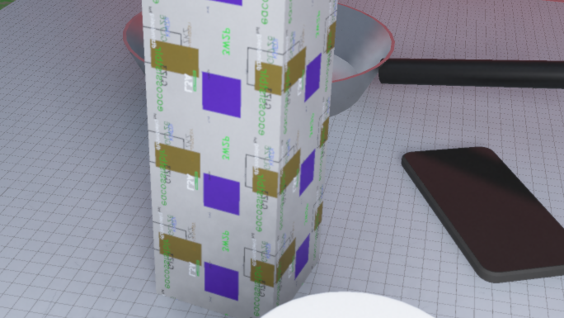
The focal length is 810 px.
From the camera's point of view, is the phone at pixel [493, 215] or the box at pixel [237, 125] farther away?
The phone.
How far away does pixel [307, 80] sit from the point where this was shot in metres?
0.411m.
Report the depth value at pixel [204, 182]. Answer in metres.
0.422m.
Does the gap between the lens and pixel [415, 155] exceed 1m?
No.
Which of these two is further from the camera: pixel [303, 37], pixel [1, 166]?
Pixel [1, 166].
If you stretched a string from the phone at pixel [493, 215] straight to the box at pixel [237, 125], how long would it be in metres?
0.227m.
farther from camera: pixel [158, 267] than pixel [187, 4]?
Yes.
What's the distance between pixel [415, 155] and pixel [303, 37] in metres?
0.249m.
